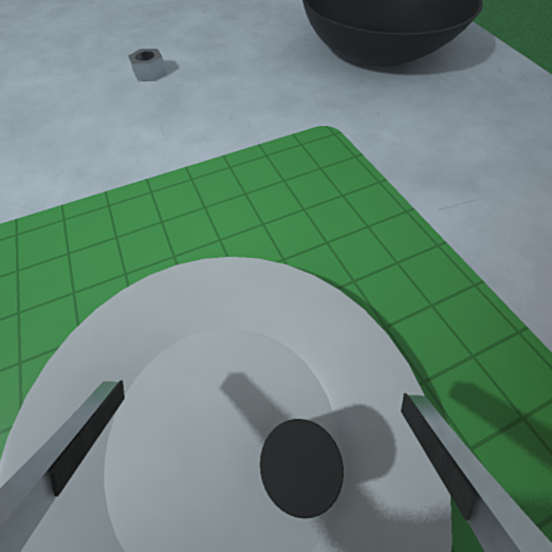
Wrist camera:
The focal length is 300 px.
(1) Q: how far are the fingertips from the plate @ (216, 416)?
Solution: 5.0 cm
(2) The distance from the gripper fingertips to the nut is what?
Solution: 33.7 cm
(3) Which one is the hand closer to, the cylinder or the surface at (192, 440)?
Solution: The cylinder
(4) am i left of the surface at (386, 35)
Solution: Yes
(5) If we only count the gripper's forward direction, how far is the surface at (386, 35) from the fingertips?
Solution: 21.1 cm
